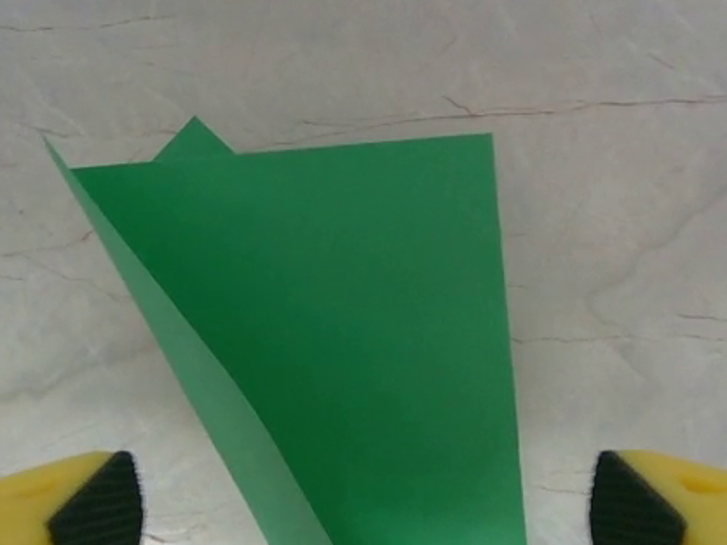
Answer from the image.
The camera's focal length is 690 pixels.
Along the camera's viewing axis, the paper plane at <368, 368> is fourteen centimetres out.
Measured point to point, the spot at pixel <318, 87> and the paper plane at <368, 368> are six centimetres apart.
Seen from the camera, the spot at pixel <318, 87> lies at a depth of fifteen centimetres.
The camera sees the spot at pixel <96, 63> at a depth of fifteen centimetres.
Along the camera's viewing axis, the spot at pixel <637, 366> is fifteen centimetres out.
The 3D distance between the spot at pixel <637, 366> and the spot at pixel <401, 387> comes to five centimetres.
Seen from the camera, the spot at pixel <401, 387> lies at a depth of fourteen centimetres.
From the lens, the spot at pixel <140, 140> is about fifteen centimetres away.
